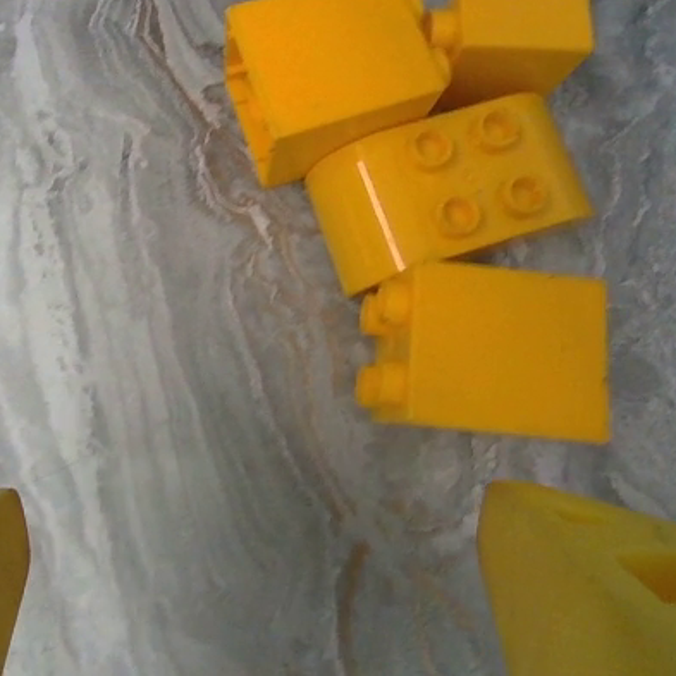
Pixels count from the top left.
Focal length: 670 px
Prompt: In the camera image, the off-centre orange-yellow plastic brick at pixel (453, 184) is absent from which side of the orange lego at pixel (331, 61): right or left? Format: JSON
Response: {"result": "left"}

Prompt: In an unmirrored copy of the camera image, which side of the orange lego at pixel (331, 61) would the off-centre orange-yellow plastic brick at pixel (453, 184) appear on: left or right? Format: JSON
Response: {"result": "right"}

